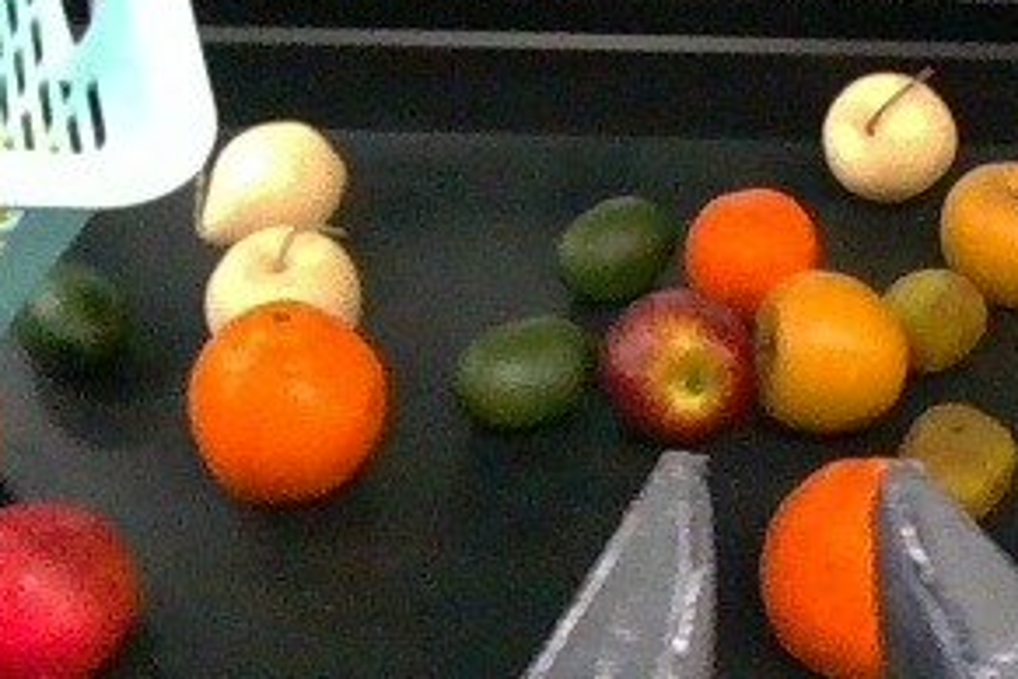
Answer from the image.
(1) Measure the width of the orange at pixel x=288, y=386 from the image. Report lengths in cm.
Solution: 9.3 centimeters
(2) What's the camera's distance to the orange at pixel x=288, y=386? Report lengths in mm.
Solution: 649 millimeters
